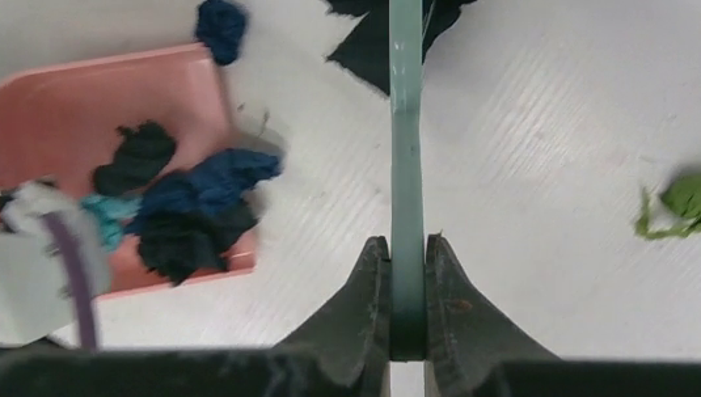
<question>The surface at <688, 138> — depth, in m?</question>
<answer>Approximately 0.304 m.</answer>
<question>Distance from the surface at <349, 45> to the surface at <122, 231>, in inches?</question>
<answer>Approximately 7.6 in.</answer>
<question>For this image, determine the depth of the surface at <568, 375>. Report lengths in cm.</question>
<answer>Approximately 3.3 cm.</answer>
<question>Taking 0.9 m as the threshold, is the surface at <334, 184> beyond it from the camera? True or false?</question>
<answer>False.</answer>
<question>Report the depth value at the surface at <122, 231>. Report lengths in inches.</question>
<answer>Approximately 15.3 in.</answer>
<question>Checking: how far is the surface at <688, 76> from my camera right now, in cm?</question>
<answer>Approximately 29.2 cm.</answer>
